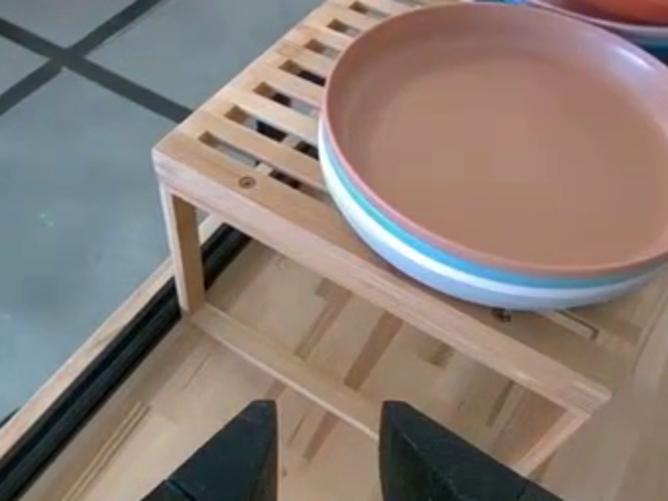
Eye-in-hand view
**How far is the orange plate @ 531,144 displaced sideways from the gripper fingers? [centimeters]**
11.5 right

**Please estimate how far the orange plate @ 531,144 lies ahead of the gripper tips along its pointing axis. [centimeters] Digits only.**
23.2

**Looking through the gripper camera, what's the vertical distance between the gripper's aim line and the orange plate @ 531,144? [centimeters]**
3.0 up

